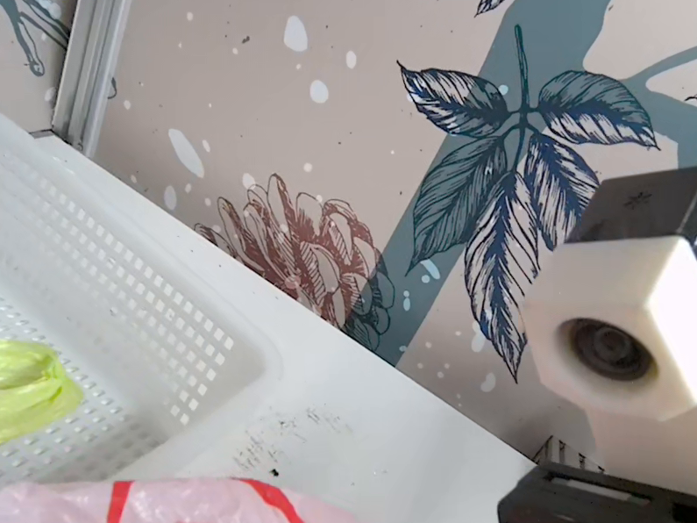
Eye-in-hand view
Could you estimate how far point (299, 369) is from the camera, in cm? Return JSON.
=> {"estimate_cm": 60.9}
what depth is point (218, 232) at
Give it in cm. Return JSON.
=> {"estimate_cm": 81.7}
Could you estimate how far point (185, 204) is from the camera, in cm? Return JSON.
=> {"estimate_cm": 82.0}
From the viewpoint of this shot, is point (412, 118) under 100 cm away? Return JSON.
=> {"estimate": true}
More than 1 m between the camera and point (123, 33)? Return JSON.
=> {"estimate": false}
